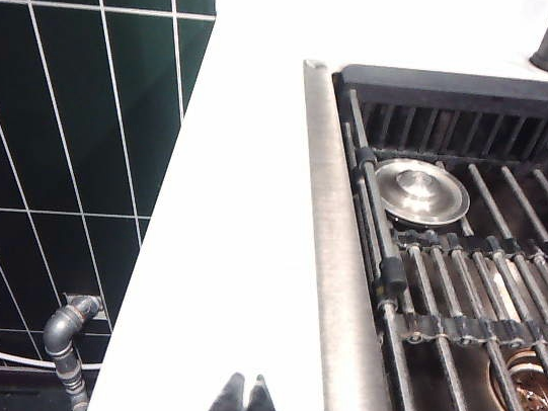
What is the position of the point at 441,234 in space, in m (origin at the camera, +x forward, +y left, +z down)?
(0.356, -0.131, 0.023)

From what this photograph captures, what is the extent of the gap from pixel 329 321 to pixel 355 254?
0.144ft

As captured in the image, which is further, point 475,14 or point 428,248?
point 475,14

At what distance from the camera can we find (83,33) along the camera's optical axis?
1.727ft

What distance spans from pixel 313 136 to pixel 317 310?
14.9 centimetres

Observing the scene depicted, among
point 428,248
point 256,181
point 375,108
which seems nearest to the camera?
point 256,181

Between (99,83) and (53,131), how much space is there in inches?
3.94

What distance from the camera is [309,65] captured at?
0.41 metres

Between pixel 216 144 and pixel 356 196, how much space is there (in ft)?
0.32

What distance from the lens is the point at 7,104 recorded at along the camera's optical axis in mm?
585

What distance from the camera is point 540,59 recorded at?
456mm

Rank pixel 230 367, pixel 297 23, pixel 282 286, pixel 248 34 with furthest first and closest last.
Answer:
pixel 297 23, pixel 248 34, pixel 282 286, pixel 230 367

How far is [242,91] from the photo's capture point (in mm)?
359

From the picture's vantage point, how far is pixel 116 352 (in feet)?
0.58

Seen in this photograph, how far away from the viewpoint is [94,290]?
2.621 ft

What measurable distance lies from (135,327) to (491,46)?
0.48m

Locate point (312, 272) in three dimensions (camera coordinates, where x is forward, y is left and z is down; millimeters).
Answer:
(216, -18, 32)

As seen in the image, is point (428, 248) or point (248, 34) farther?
point (248, 34)

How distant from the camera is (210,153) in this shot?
0.29 m

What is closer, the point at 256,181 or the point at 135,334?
the point at 135,334

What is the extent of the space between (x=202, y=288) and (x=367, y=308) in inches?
2.90

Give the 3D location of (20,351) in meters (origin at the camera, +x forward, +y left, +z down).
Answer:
(0.913, 0.488, 0.283)

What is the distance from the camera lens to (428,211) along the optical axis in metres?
0.36
